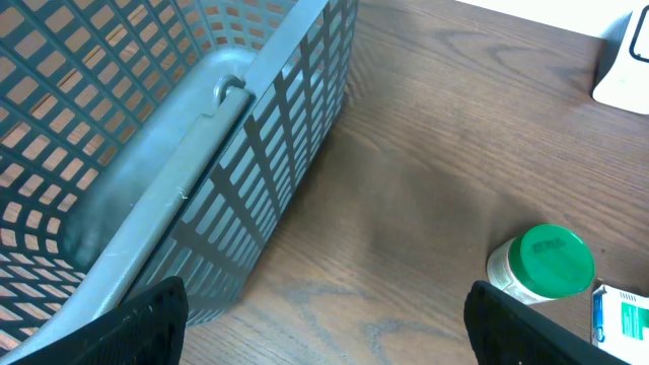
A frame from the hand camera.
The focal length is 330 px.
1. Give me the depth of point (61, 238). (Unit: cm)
About 39.4 cm.
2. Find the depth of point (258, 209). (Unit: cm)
About 27.6 cm.
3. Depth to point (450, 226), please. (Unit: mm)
About 401 mm.
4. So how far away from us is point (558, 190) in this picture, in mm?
About 415 mm.
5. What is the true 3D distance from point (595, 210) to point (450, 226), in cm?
About 18.1 cm.
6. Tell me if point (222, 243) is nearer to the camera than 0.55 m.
Yes.
